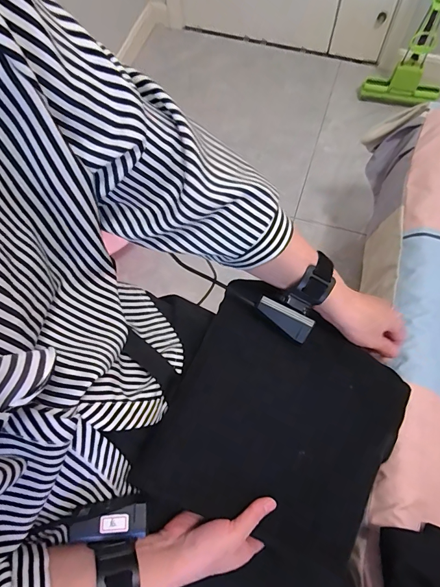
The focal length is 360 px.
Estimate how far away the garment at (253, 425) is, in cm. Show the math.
Opposite edges: (273, 287), (184, 511)
Real size ≈ 27.0 cm
Apparent size = √((273 − 184)² + (511 − 287)²) = 241 px
Distance = focal length × real size ÷ apparent size = 360 × 27.0 ÷ 241 = 40.3 cm
